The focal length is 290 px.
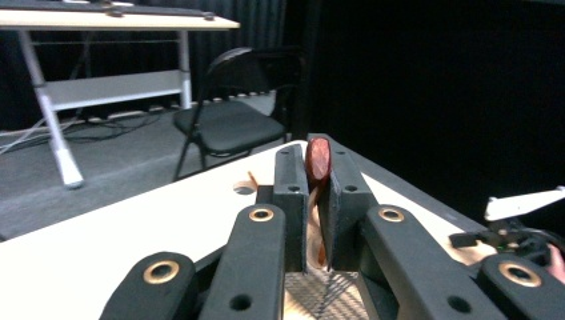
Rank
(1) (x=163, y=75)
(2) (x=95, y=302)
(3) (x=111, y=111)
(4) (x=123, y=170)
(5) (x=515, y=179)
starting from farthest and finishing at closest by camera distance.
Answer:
1. (3) (x=111, y=111)
2. (1) (x=163, y=75)
3. (4) (x=123, y=170)
4. (5) (x=515, y=179)
5. (2) (x=95, y=302)

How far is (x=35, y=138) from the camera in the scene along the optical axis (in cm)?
170.4

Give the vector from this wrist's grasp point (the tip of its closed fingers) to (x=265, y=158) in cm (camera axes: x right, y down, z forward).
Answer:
(-4.8, -1.3, 55.0)

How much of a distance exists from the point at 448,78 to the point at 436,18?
23.6 centimetres

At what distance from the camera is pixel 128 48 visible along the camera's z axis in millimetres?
1750

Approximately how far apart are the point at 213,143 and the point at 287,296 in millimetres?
733

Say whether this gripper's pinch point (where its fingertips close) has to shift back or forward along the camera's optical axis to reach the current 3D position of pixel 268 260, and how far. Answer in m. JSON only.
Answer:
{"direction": "back", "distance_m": 0.057}

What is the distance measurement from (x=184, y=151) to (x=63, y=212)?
64.9 centimetres

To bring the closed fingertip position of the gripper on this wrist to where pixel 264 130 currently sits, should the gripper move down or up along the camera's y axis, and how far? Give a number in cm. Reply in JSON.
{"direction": "up", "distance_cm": 12.9}

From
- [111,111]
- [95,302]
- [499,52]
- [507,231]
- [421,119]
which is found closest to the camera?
[95,302]

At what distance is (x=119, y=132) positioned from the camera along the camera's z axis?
1.872 metres

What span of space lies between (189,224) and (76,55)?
65.49 inches

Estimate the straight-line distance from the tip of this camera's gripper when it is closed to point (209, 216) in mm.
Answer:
402

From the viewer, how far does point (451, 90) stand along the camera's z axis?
1161 millimetres

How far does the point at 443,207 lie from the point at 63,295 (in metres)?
1.440

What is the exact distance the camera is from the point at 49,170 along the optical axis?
1.482 metres

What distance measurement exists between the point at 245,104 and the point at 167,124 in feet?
3.067

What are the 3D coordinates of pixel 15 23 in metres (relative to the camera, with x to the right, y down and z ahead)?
(-0.884, -0.453, 0.953)

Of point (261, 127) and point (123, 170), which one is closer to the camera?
point (261, 127)

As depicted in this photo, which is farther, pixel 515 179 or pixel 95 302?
pixel 515 179

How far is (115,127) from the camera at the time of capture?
1.920 m

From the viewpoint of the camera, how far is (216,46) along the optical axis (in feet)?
7.145

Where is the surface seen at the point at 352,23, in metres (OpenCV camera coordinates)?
(0.332, -0.653, 1.372)

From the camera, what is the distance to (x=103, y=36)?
5.377 ft

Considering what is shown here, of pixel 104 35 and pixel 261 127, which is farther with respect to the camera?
pixel 104 35

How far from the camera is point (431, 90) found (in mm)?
1217

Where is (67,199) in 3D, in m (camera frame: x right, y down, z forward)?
(-0.990, 0.179, 1.319)
